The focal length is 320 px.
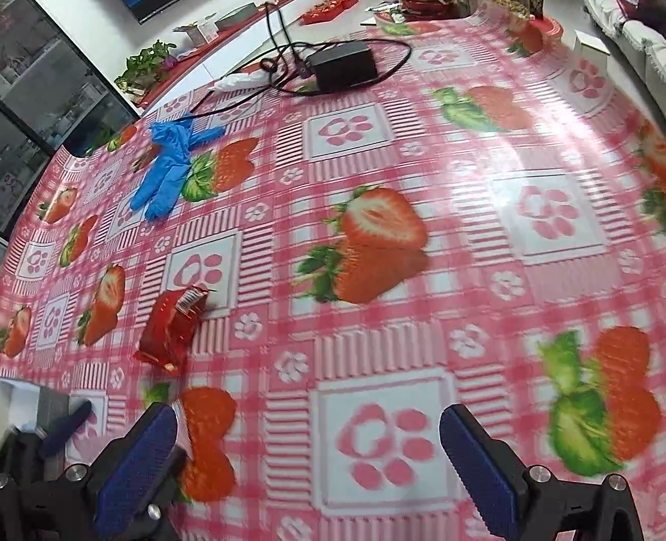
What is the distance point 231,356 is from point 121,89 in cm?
193.0

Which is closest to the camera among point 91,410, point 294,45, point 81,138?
point 91,410

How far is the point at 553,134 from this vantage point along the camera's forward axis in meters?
0.198

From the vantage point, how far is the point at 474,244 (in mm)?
176

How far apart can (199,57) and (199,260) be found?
6.428 feet

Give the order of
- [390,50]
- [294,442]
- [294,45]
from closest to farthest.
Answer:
[294,442] < [390,50] < [294,45]

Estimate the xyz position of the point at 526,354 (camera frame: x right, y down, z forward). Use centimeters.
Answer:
(10.0, 3.9, 13.8)

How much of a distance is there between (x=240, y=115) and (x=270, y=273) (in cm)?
23.4

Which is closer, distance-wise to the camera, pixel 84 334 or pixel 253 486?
pixel 253 486

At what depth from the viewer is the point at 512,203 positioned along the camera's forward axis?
0.182 metres

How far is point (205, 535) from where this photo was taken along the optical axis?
0.419ft

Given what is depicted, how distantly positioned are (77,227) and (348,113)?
1.325ft

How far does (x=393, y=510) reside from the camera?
0.118 m

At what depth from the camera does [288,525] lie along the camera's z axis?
0.408 ft

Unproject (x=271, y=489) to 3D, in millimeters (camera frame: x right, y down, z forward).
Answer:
(-31, 115, 137)

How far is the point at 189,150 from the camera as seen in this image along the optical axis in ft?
1.064

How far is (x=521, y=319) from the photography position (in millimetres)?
147

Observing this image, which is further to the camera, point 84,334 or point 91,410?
point 84,334

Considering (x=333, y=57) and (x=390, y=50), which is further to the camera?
(x=390, y=50)

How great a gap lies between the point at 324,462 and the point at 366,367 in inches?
2.13

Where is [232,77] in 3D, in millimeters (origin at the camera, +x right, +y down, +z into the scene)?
(-130, -274, 369)

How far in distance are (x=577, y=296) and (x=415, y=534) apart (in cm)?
15.3

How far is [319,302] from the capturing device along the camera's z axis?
184mm
